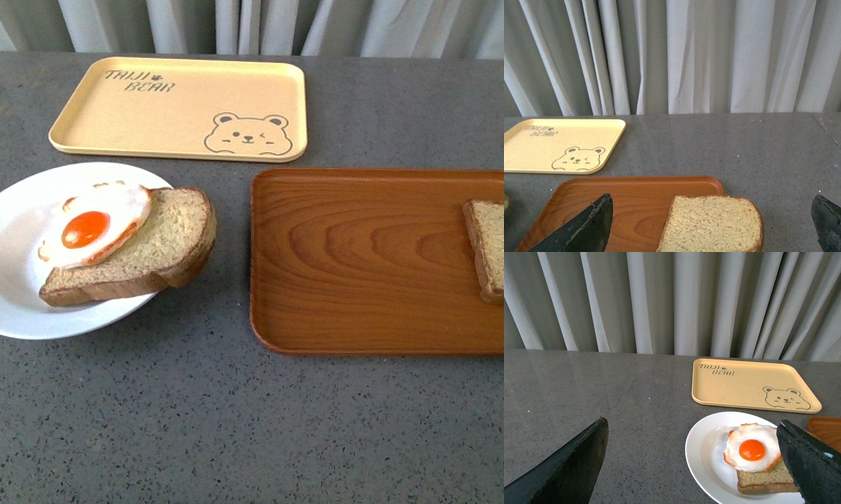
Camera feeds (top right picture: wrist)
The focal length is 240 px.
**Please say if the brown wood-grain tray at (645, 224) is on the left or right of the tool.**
Left

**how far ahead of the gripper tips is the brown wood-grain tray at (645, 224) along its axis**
~19.3 centimeters

